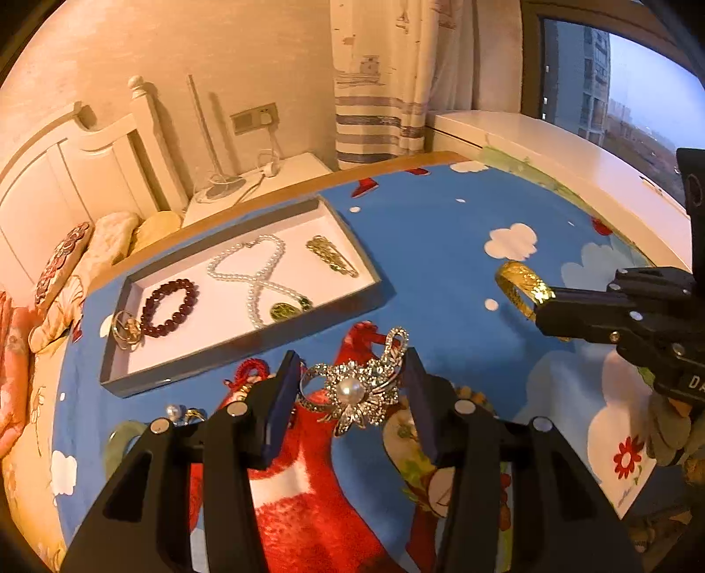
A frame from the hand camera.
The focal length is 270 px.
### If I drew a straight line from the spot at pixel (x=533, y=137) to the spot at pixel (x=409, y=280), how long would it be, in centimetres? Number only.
47.9

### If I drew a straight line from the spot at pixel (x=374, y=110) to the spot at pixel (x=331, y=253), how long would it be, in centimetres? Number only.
62.3

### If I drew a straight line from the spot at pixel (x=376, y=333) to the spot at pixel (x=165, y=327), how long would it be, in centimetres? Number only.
21.7

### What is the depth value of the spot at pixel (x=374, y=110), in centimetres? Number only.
66.5

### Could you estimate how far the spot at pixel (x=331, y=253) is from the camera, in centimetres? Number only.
28.3

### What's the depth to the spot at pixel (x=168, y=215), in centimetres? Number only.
80.8

